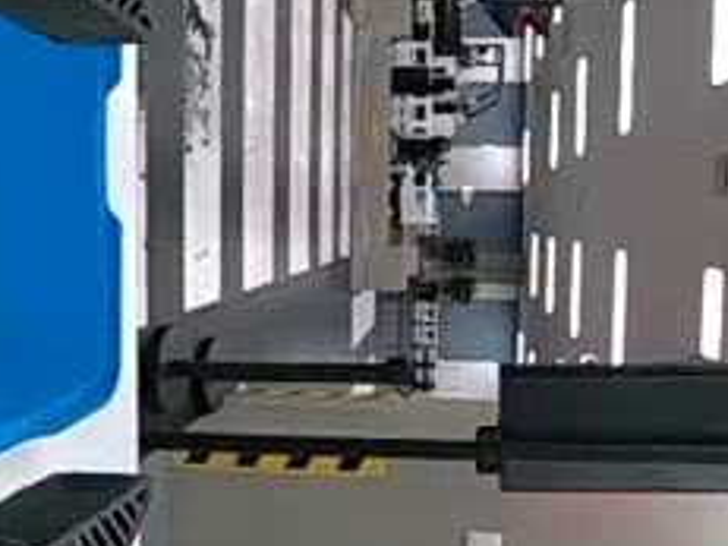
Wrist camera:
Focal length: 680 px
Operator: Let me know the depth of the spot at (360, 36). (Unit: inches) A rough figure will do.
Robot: 266
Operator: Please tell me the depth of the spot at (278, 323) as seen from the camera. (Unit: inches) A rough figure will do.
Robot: 163
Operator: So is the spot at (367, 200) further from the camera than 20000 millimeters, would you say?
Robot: nope
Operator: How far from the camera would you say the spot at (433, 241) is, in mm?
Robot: 11506
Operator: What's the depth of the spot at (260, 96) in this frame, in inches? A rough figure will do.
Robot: 142
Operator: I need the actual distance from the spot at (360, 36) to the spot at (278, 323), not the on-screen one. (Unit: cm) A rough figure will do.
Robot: 376
